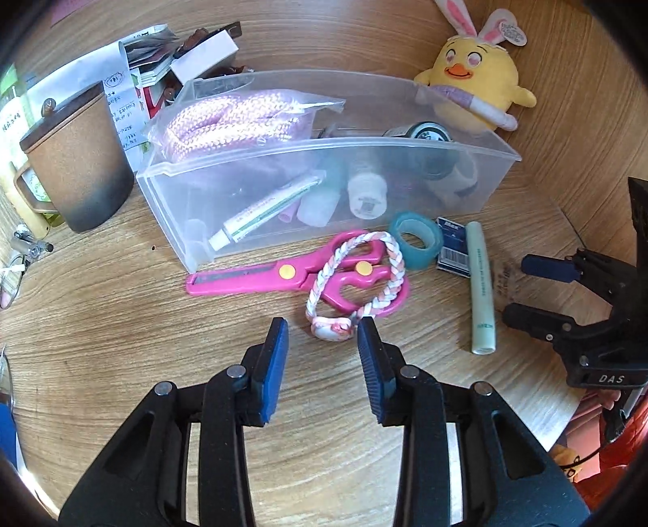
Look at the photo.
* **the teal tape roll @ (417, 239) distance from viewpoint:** 17.7 cm
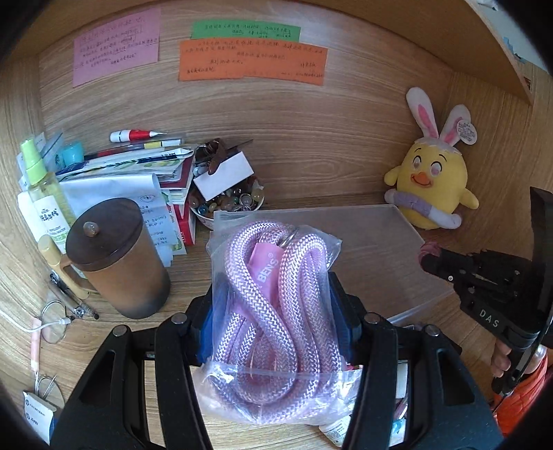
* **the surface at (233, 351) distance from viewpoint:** 7.5 cm
